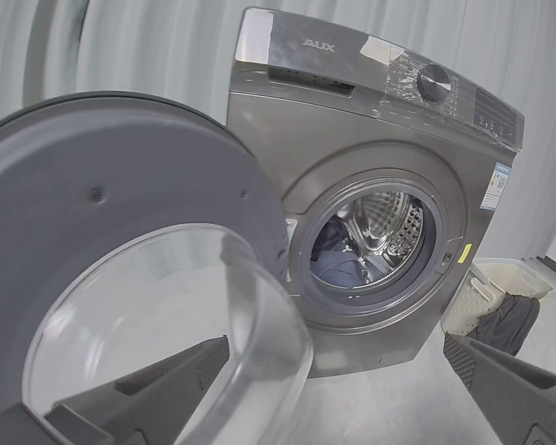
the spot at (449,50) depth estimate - 25.3 inches
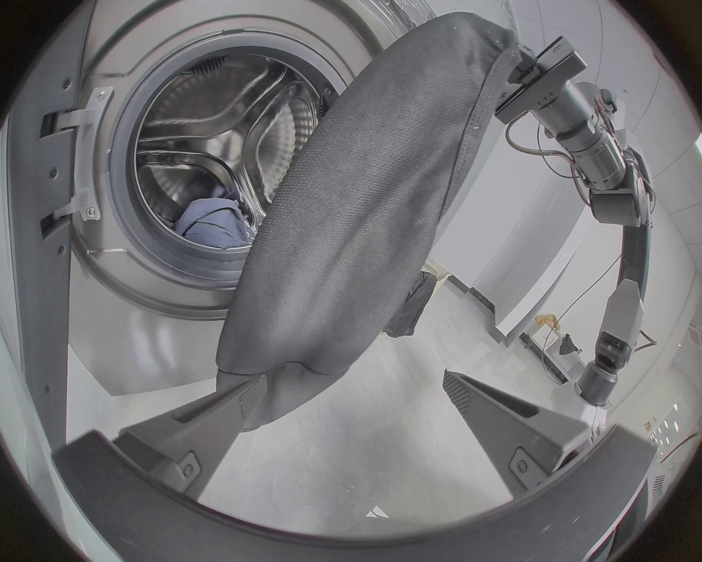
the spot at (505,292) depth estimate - 77.7 inches
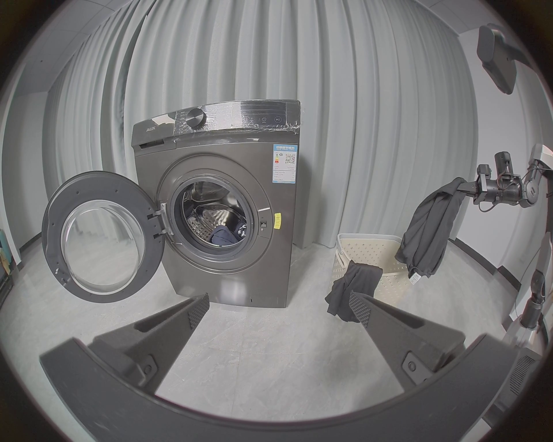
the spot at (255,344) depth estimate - 19.9 inches
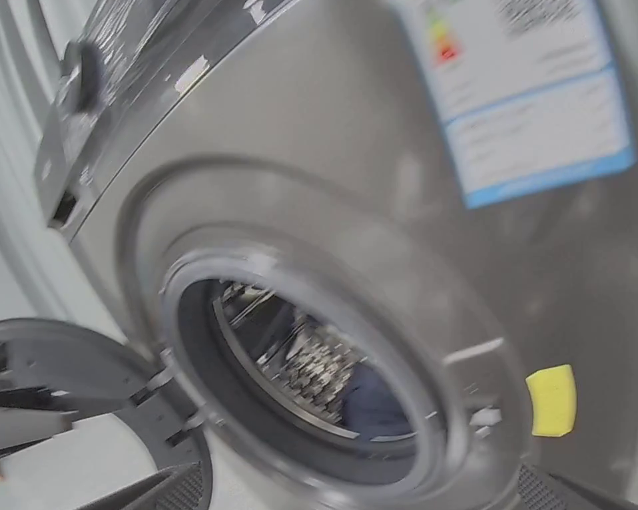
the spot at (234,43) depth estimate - 6.3 inches
